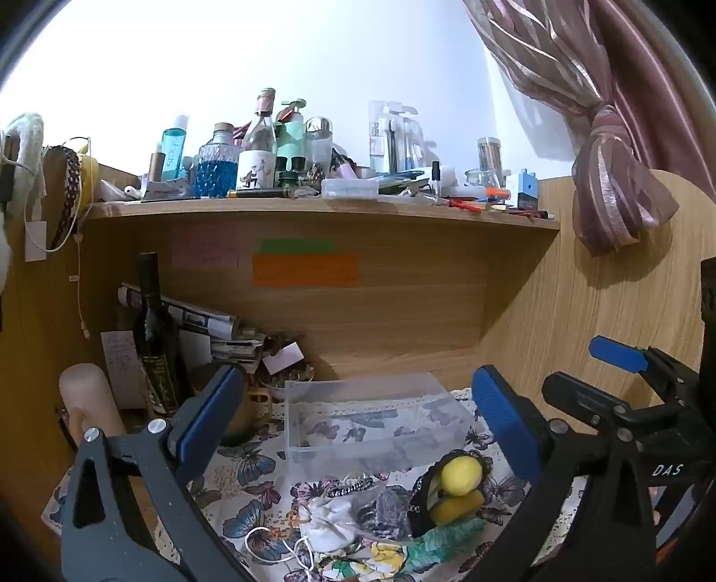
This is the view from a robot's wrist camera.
Q1. Please verify whether the lens is less than 10 centimeters from point <208, 421>. (Y/N)
A1. Y

Q2. Of the two, point <305, 438> and point <409, 357>, which is closest to the camera?
A2. point <305, 438>

Q3. Estimate how far from the lens point <388, 303> is.
A3. 57.1 centimeters

